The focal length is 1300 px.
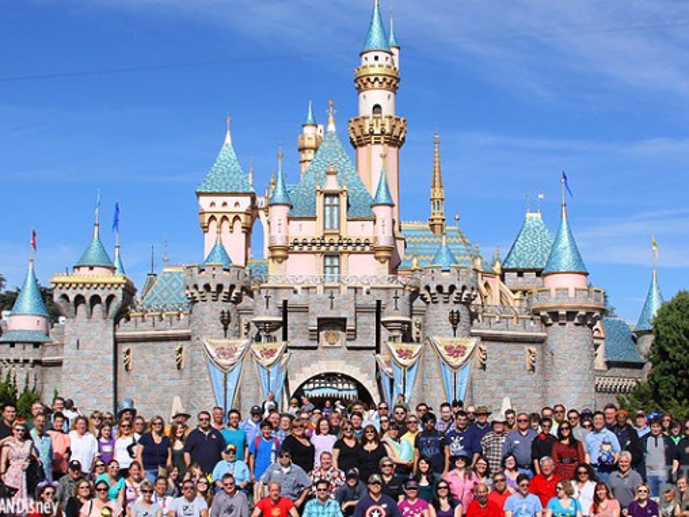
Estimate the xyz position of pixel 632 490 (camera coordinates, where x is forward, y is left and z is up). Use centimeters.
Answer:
(1586, -352, -283)

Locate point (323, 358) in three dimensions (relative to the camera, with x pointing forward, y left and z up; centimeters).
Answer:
(4022, 65, -311)

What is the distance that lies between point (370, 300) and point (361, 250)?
3016 millimetres

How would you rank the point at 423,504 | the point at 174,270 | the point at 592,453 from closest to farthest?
the point at 423,504 → the point at 592,453 → the point at 174,270

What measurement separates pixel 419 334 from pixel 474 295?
2.11 meters

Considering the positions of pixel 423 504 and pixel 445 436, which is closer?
pixel 423 504

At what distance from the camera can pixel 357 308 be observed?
40187 millimetres

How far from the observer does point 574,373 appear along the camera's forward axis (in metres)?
42.1

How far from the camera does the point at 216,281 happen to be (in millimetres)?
40598

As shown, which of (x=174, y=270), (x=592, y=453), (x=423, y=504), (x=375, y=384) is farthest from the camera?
(x=174, y=270)

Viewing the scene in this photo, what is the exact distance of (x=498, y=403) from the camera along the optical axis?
41557 mm

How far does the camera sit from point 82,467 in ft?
54.4

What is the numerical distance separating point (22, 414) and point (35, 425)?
89.4ft

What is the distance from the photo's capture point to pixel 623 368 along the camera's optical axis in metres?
54.1

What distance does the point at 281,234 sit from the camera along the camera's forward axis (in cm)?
4300

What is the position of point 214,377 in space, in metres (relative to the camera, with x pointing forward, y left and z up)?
(38.22, 3.81, -3.51)

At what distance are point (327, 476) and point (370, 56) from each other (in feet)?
115

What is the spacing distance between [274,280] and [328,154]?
18.6ft

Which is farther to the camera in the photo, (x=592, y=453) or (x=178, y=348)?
(x=178, y=348)

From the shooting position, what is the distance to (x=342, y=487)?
50.7 ft

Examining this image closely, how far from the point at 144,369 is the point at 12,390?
571 cm

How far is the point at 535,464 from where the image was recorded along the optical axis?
16794 mm

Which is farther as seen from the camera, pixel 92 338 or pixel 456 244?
pixel 456 244
